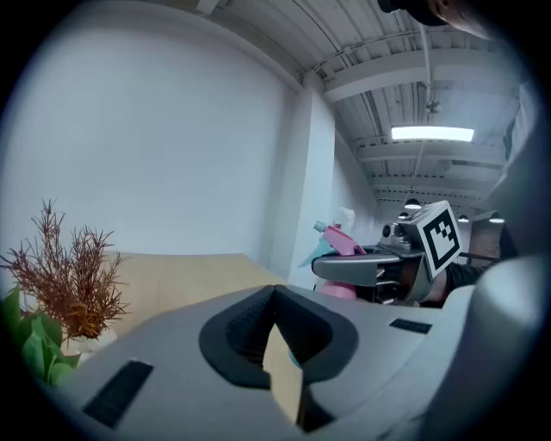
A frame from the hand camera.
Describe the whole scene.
A wide, round-edged view shows a room with a pale wall and a high ceiling with exposed beams and pipes. A gripper with dark fingertips is in the foreground over a light wooden surface, with a reddish-brown twiggy plant and green leaves on the left. On the right is another device carrying a black-and-white square marker, and part of a person shows at the top.
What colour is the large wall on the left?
White, with a slight blue tint.
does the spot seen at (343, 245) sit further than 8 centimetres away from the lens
yes
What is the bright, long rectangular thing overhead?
It is a ceiling light.
